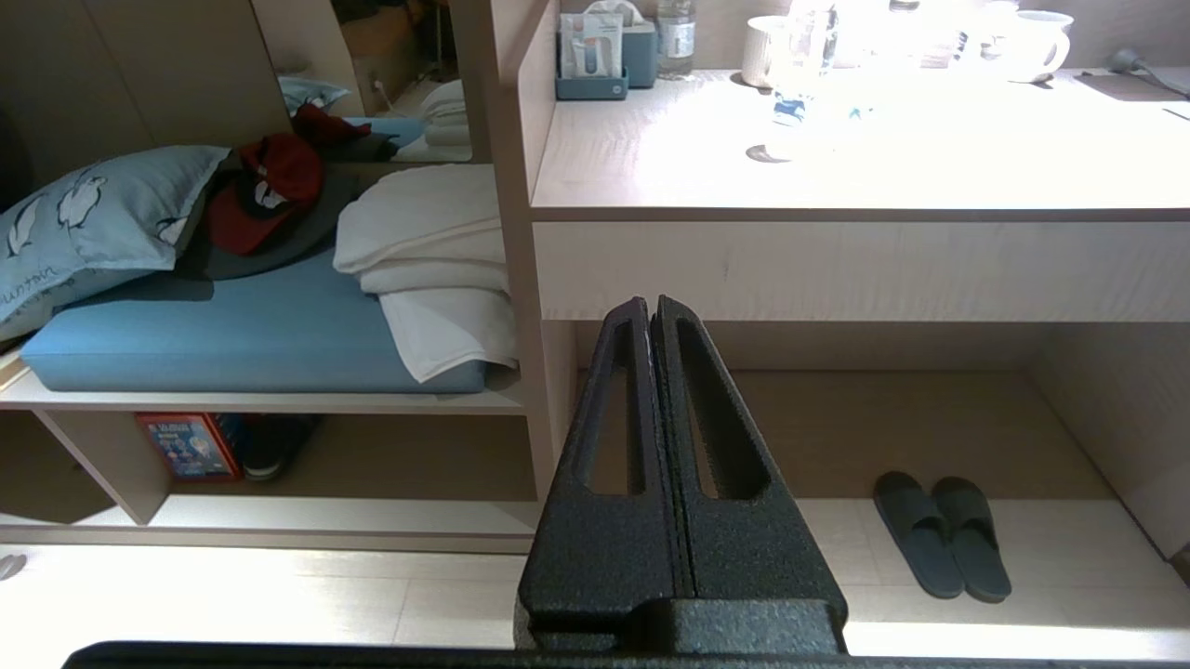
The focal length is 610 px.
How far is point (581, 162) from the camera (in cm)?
78.4
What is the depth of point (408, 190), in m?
0.981
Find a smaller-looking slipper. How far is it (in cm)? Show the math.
Pixel: (915, 521)
Opposite edges: (899, 547), (946, 521)
Apparent span = sqrt((946 - 899)^2 + (547 - 521)^2) = 54 px
Actual span: about 10.4 cm
Distance from the camera = focal length * actual span / apparent span = 610 * 10.4 / 54 = 117.5 cm
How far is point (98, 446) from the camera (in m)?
1.056
